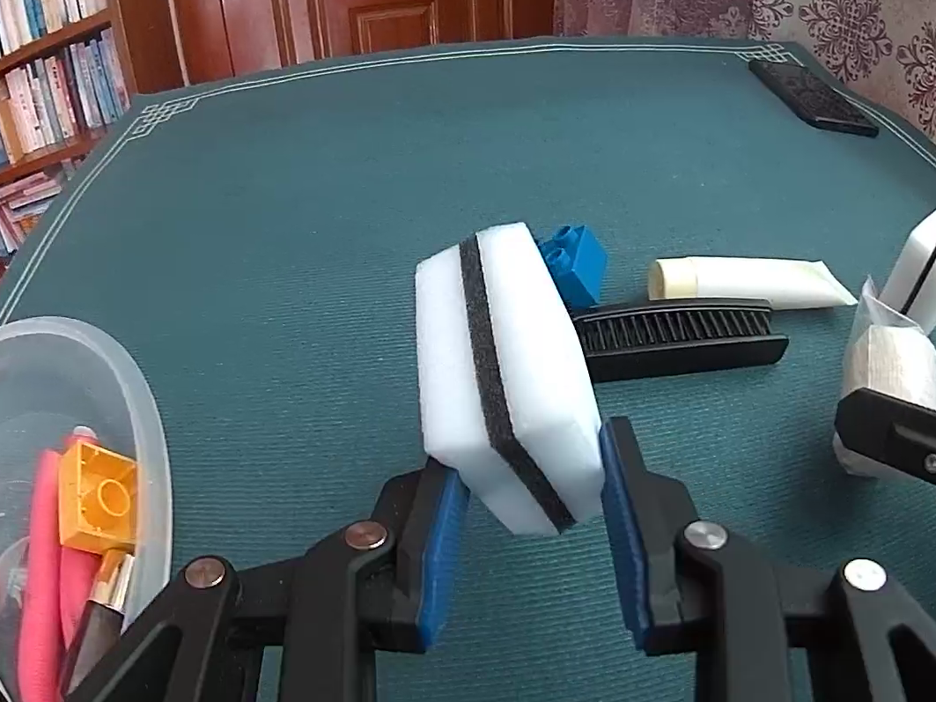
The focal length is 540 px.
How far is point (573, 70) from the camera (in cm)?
45.0
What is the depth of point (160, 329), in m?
0.213
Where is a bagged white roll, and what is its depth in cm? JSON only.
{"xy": [893, 358], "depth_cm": 14.2}
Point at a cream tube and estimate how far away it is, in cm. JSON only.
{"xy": [765, 278], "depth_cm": 21.9}
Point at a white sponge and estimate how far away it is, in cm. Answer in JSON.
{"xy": [511, 417], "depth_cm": 9.0}
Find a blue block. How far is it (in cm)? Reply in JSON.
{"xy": [575, 259], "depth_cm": 20.3}
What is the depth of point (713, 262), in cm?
22.0
